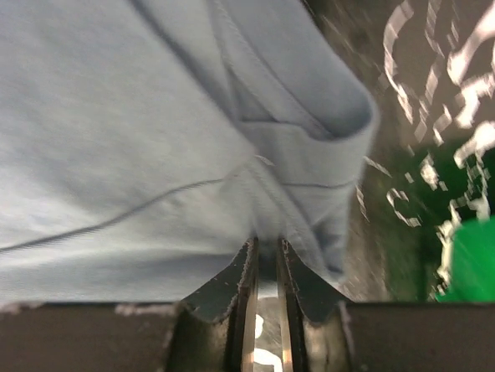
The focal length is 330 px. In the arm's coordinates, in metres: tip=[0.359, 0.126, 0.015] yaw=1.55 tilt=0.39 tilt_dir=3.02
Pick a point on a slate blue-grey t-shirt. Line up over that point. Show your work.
Slate blue-grey t-shirt: pixel (173, 130)
Going straight down, the gripper lands at: (266, 239)
Offset right in the picture ≈ -0.035 m
Offset up in the picture ≈ 0.052 m
Picture right, in the arm's axes = (cos(yaw), sin(yaw)) = (cos(1.55), sin(1.55)) = (0.021, 1.000)
Picture up, in the arm's axes = (-sin(yaw), cos(yaw)) = (-1.000, 0.021)
Move = offset right × picture right + offset up × picture up = -0.035 × (0.021, 1.000) + 0.052 × (-1.000, 0.021) = (-0.053, -0.034) m
New position = tip + move = (0.359, 0.126) + (-0.053, -0.034) = (0.306, 0.092) m
Distance to move = √((-0.053)² + (-0.034)²) = 0.063 m
Lined up before the move (within 0.02 m)? 0.063 ≥ 0.02, so no
